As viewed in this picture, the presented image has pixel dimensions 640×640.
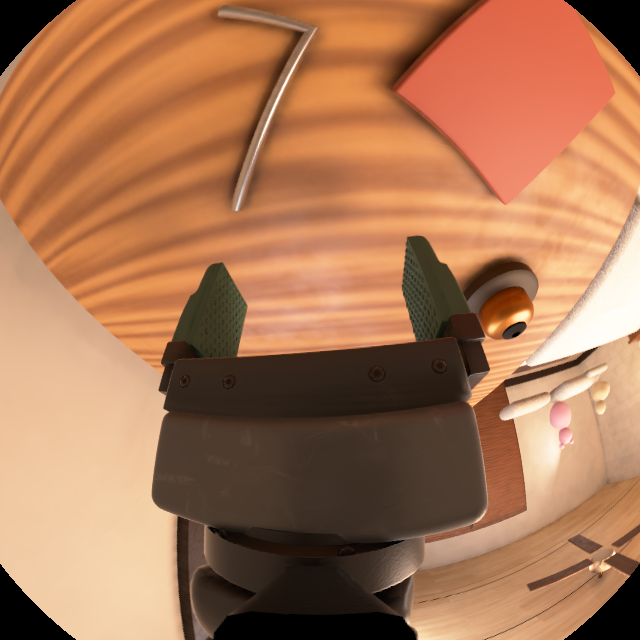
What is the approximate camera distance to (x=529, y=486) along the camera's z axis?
2.026 metres

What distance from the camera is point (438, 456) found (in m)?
0.046

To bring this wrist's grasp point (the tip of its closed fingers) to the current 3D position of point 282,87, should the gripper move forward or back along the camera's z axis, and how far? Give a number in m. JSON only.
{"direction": "back", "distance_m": 0.056}

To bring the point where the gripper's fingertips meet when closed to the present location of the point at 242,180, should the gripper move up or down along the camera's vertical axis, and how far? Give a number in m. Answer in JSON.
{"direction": "up", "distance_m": 0.051}

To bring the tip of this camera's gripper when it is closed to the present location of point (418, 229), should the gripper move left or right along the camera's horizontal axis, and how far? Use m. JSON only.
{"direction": "right", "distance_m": 0.068}

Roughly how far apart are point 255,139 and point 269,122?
0.011m

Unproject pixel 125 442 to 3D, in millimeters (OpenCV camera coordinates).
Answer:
(-407, 256, 346)

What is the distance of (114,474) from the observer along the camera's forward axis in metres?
0.287

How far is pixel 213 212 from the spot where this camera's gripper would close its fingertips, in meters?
0.080

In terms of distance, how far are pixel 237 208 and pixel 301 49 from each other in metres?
0.096

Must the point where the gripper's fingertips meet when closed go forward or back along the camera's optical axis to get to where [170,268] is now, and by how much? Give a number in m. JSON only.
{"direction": "forward", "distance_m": 0.042}

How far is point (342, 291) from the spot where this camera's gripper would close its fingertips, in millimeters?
71

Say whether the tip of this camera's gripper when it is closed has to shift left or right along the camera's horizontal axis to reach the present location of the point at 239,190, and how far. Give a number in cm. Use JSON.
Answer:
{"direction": "left", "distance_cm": 4.3}

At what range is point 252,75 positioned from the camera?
7.1 centimetres

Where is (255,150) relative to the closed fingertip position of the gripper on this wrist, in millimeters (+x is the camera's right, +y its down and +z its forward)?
(-31, -61, -30)

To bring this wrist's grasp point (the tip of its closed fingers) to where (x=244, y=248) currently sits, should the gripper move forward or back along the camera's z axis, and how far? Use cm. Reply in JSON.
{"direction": "forward", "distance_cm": 3.1}

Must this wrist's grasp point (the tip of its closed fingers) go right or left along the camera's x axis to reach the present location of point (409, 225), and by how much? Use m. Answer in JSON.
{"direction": "right", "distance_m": 0.061}

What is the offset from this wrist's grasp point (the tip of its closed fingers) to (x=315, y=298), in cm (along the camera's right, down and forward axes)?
(-0.2, 0.7, 7.4)

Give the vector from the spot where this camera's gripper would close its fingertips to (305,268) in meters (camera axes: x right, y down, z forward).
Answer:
(-0.009, -0.013, 0.048)
